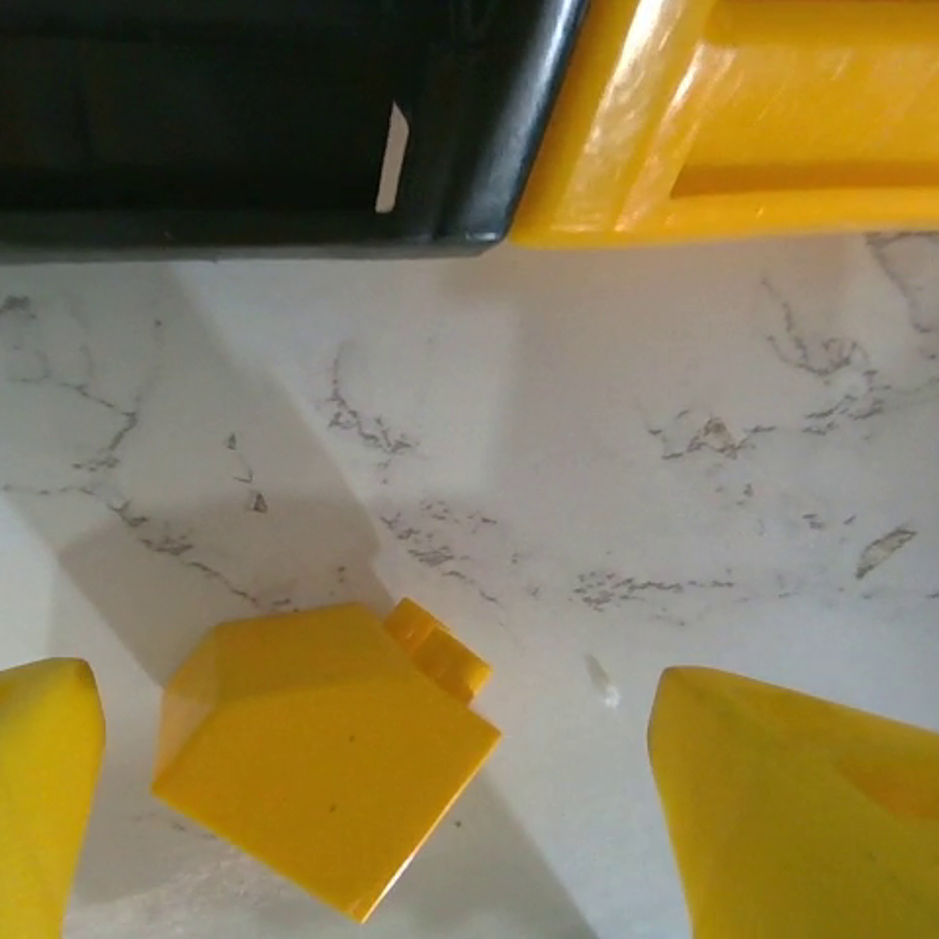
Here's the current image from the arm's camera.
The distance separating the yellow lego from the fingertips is 0.4 in.
